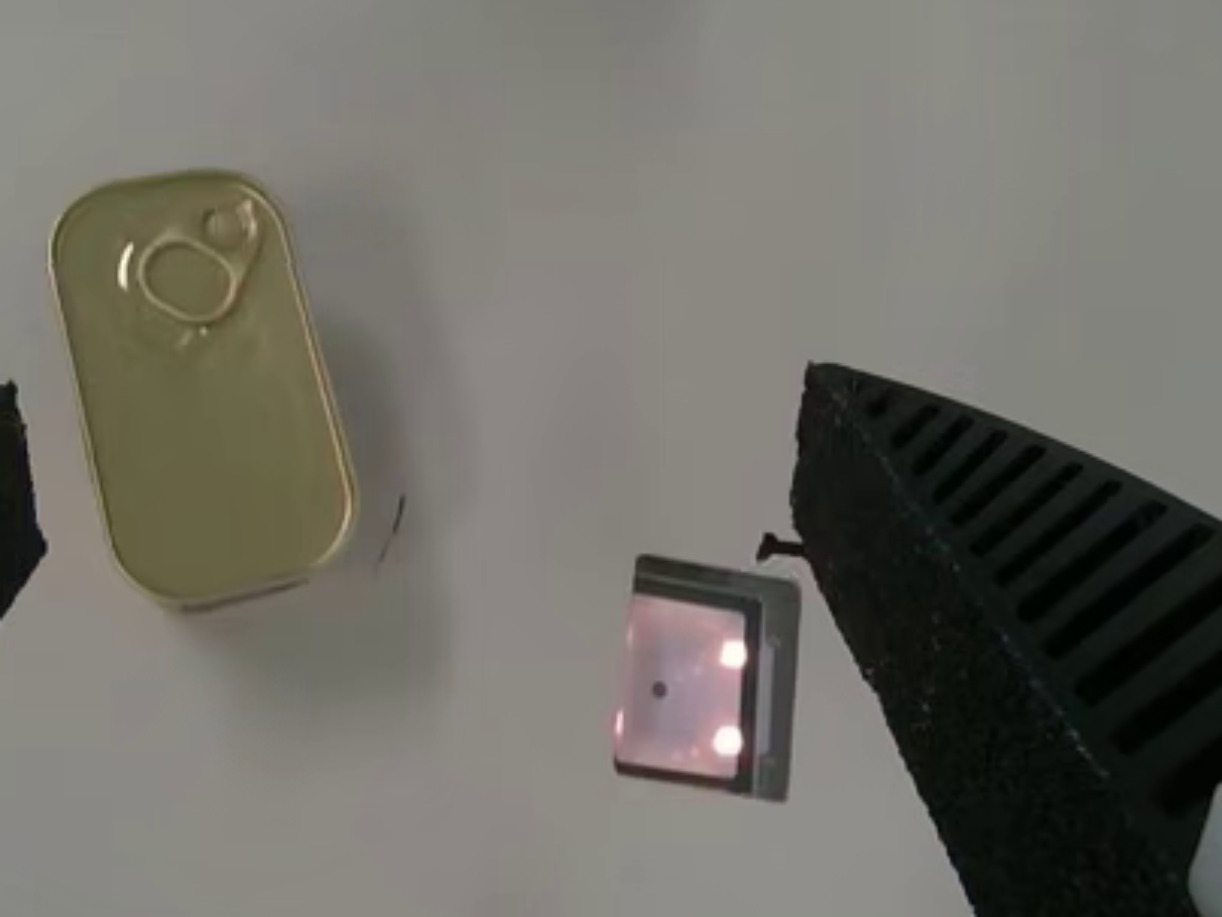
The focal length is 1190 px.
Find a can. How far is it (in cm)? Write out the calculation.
Location: (213, 437)
Edges: (149, 180), (253, 594)
Size in pixels = √((253 − 149)² + (594 − 180)²) = 427 px
Real size ≈ 10.3 cm
Distance from the camera = focal length × real size / size in pixels = 1190 × 10.3 / 427 = 28.7 cm
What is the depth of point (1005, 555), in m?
0.088
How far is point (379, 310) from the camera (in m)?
0.346
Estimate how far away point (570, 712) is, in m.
0.327
